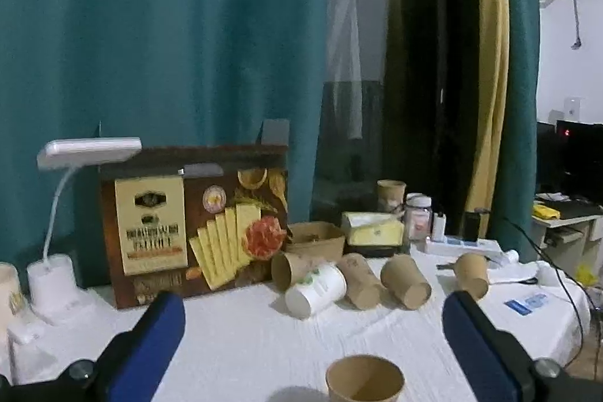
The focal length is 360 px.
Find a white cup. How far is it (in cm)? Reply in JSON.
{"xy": [323, 286], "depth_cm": 54.9}
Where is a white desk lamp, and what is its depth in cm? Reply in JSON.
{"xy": [52, 281], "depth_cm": 44.1}
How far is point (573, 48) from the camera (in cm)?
173.6
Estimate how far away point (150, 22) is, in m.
0.526
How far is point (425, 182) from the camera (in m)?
1.415
